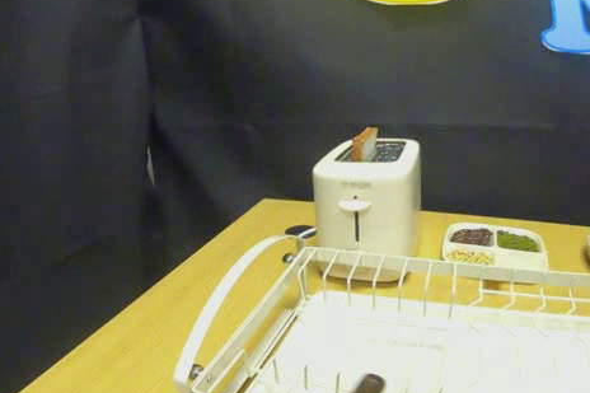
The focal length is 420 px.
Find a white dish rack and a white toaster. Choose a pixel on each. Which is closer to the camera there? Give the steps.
White dish rack: at (524, 358), depth: about 36.3 cm
White toaster: at (366, 192), depth: about 47.6 cm
Depths: 36.3 < 47.6
Closer to the camera: white dish rack
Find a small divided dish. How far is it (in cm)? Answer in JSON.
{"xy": [480, 243], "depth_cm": 60.1}
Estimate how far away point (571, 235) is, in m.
0.634
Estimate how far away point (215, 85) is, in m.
0.843
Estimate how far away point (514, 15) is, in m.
0.576
